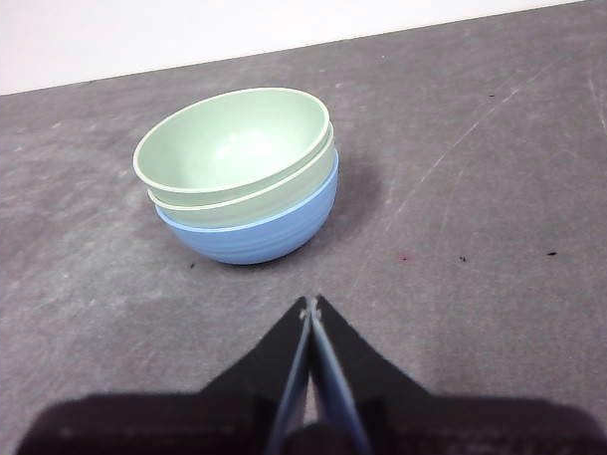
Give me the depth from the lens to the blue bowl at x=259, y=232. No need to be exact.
0.28 m.
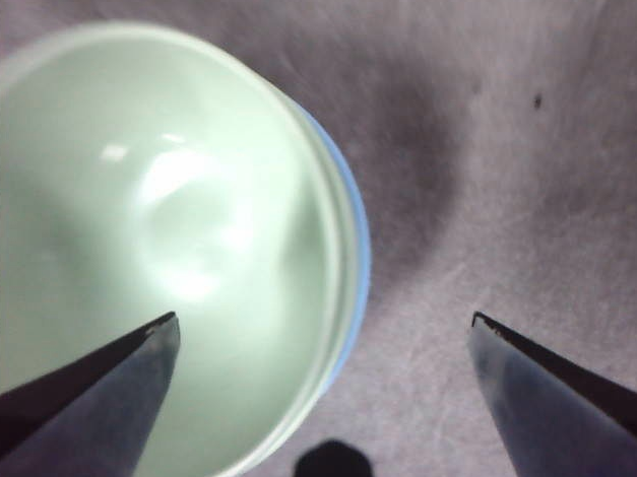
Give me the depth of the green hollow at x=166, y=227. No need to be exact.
0.20 m.
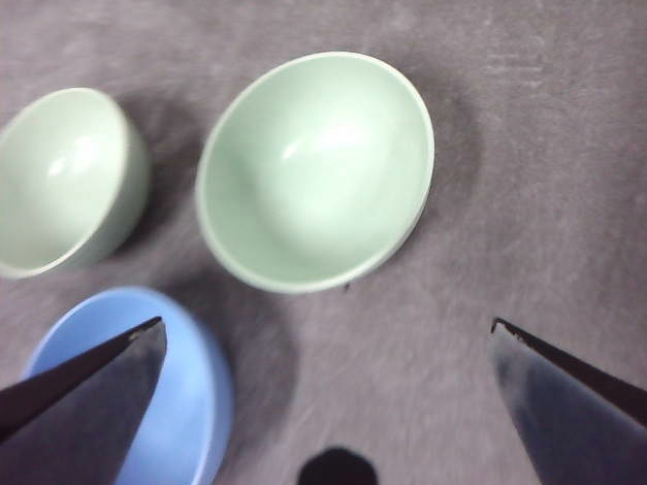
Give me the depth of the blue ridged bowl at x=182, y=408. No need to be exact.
0.30 m.
